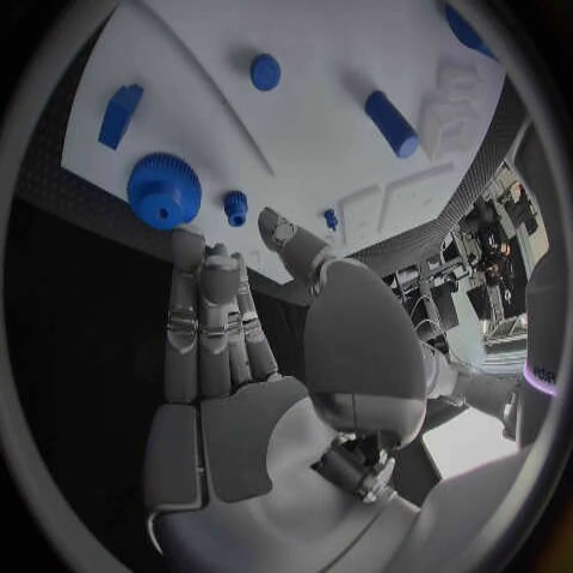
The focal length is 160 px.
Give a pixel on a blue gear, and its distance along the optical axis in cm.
(162,192), 8.5 cm

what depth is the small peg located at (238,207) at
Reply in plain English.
12.4 cm from the camera.

